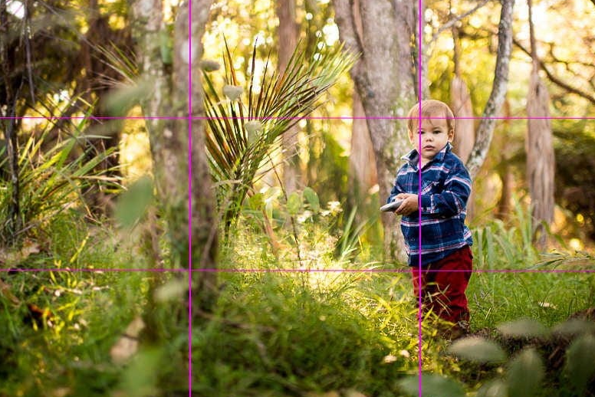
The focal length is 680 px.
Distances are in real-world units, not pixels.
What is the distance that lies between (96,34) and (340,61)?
8.14ft

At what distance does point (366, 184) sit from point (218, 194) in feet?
7.11

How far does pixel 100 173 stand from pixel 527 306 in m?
2.38

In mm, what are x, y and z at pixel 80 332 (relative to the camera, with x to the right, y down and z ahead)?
(-656, 404, 2061)

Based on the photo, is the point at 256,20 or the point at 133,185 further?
the point at 256,20

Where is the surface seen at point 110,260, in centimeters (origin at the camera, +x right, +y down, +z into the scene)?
(-73, 24, 266)

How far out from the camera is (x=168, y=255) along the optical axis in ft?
7.33

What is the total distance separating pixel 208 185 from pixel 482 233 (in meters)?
2.93

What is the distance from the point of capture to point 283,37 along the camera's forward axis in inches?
203

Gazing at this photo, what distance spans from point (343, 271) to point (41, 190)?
142 cm

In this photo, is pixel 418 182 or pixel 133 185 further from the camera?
pixel 418 182

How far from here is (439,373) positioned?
226 centimetres

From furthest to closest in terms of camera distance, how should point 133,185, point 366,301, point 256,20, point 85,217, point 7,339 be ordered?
point 256,20 → point 85,217 → point 366,301 → point 7,339 → point 133,185

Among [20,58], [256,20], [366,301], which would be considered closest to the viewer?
[366,301]

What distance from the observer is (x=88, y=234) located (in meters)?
2.79

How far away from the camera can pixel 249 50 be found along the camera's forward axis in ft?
20.4

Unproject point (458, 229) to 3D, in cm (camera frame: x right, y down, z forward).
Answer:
(70, 14, 295)

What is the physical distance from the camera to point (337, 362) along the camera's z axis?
2.07 metres

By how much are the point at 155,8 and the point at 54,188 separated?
5.01 feet

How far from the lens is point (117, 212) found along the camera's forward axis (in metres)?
1.76

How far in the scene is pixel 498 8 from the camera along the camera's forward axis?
8025mm

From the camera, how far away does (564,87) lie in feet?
23.5

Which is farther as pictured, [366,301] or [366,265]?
[366,265]
